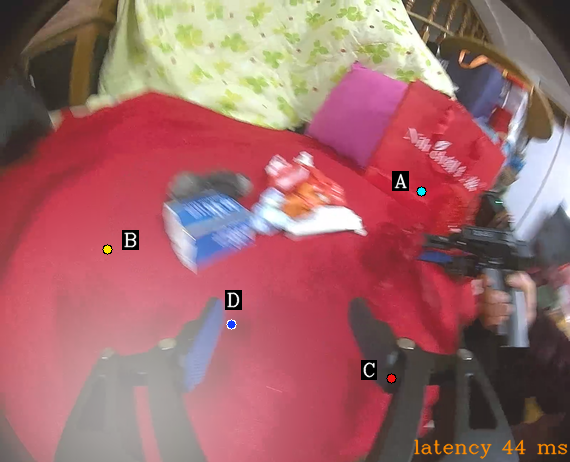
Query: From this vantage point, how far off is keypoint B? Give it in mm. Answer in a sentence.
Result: From where the picture was taken, keypoint B is about 173 mm away.
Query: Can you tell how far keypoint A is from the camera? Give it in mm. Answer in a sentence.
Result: The camera's distance to keypoint A comes out to 485 mm.
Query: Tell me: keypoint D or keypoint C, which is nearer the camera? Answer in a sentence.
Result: Checking keypoint D against keypoint C, the one with less depth is keypoint C.
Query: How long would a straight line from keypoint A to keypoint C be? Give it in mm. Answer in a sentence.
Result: The 3D distance between keypoint A and keypoint C comes to 566 mm.
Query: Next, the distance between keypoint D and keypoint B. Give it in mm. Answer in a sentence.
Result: Measured in 3D, the distance from keypoint D to keypoint B is 153 mm.
